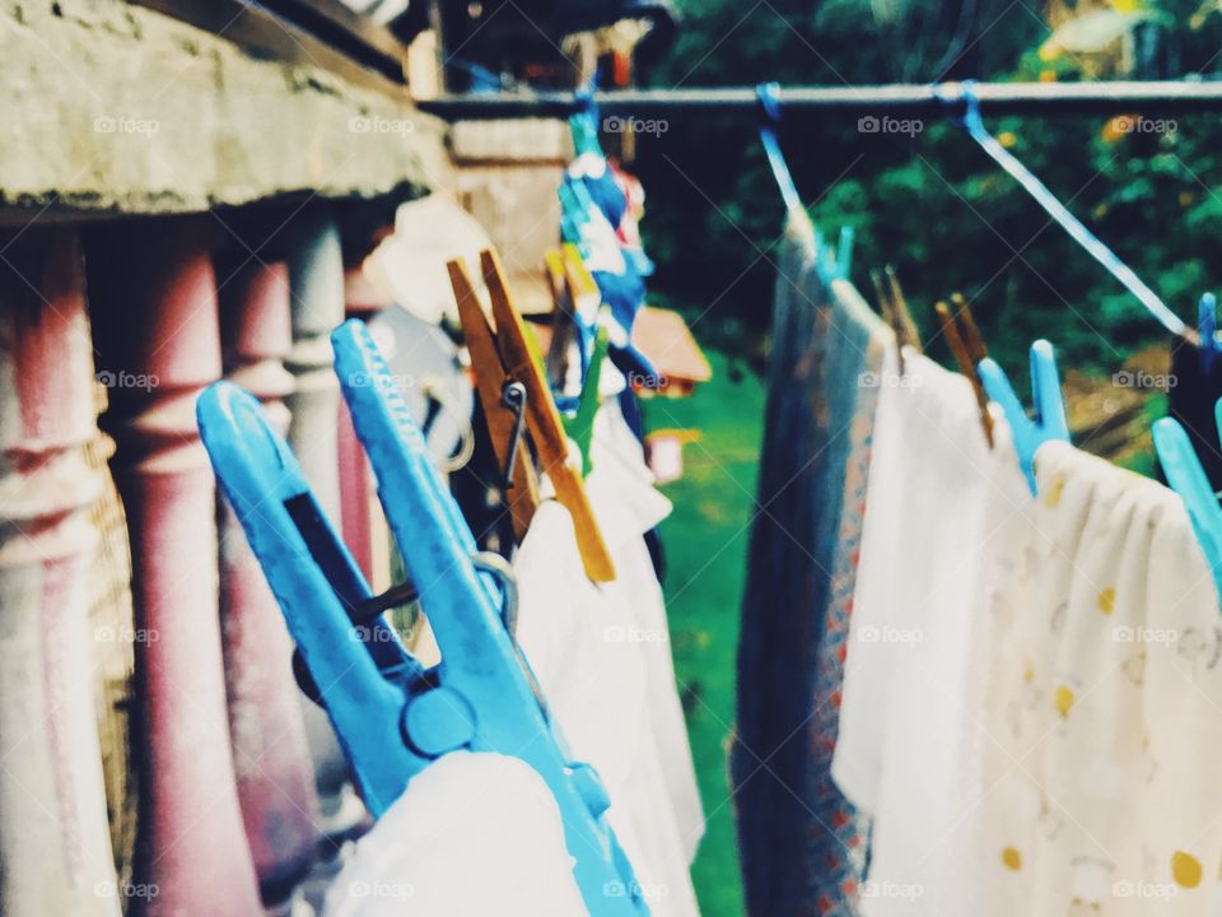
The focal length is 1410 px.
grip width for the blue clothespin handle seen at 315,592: 0.010 m.
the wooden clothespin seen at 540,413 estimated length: 0.063 m.
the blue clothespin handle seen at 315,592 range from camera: 0.175 m.
